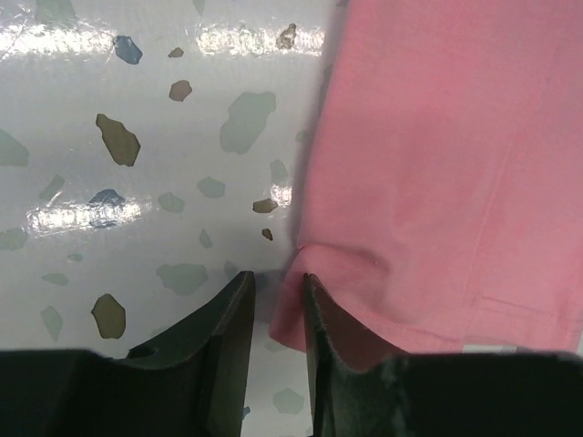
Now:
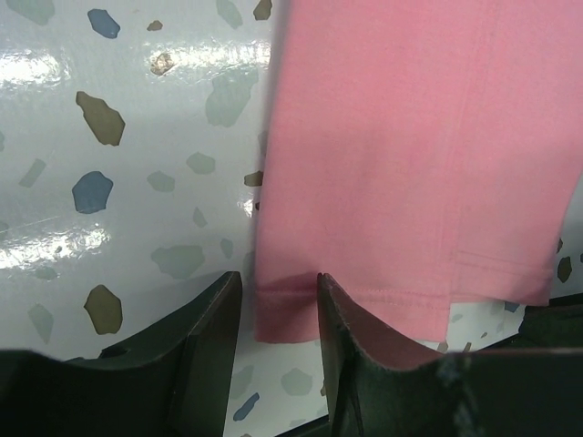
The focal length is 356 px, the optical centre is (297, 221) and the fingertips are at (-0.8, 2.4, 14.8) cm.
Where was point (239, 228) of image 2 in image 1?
[243, 252]
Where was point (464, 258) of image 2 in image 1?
[487, 304]
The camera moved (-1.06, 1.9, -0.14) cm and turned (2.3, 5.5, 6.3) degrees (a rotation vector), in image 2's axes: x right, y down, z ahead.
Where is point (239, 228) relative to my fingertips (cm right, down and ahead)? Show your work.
In image 1: (243, 252)
Lens distortion: small
With the camera's turn undone = (243, 252) rotated by (-2.3, -5.5, -6.3) degrees = (212, 275)
Parallax in y = 275 - 228 = 47 px
Pixels from centre = 275 - 221 = 54 px
Depth = (focal length × move down - pixels from centre × move ahead) / parallax = (356 × 1.9 - 54 × (-0.14)) / 47 = (676.4 - (-7.56)) / 47 = 683.96 / 47 = 14.6 cm
Right of the camera = (x - centre x) × depth / focal length = (239 - 297) × 14.6 / 356 = -2.4 cm
Down from the camera = (y - centre y) × depth / focal length = (228 - 221) × 14.6 / 356 = 0.3 cm
Offset = (right, down, depth) - fingertips = (-2.4, 0.3, 14.6) - (-0.8, 2.4, 14.8) = (-1.6, -2.1, -0.2) cm
Would closing now pinch that exact spot? maybe
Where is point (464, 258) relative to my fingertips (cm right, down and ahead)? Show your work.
In image 1: (487, 304)
Lens distortion: small
With the camera's turn undone = (487, 304) rotated by (-2.3, -5.5, -6.3) degrees = (455, 296)
Parallax in y = 296 - 258 = 38 px
Pixels from centre = 296 - 221 = 75 px
Depth = (focal length × move down - pixels from centre × move ahead) / parallax = (356 × 1.9 - 75 × (-0.14)) / 38 = (676.4 - (-10.5)) / 38 = 686.9 / 38 = 18.1 cm
Right of the camera = (x - centre x) × depth / focal length = (464 - 297) × 18.1 / 356 = 8.5 cm
Down from the camera = (y - centre y) × depth / focal length = (258 - 221) × 18.1 / 356 = 1.9 cm
Offset = (right, down, depth) - fingertips = (8.5, 1.9, 18.1) - (-0.8, 2.4, 14.8) = (9.3, -0.5, 3.3) cm
Would closing now pinch that exact spot? no
